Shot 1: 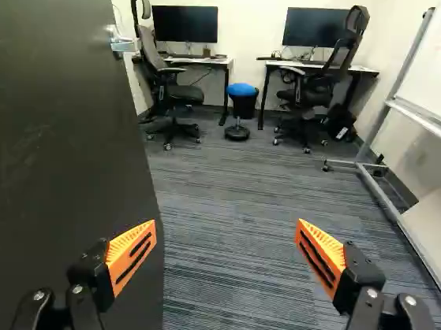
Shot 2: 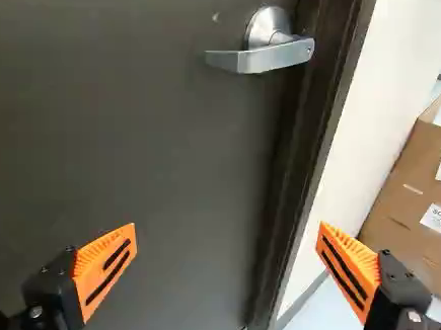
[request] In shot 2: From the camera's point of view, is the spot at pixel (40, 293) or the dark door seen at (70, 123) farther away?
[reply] The dark door seen at (70, 123) is more distant.
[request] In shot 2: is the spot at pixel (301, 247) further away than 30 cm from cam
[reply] yes
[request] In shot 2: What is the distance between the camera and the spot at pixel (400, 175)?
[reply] The camera is 93 cm from the spot at pixel (400, 175).
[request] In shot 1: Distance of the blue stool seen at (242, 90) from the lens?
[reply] About 204 cm from the camera.
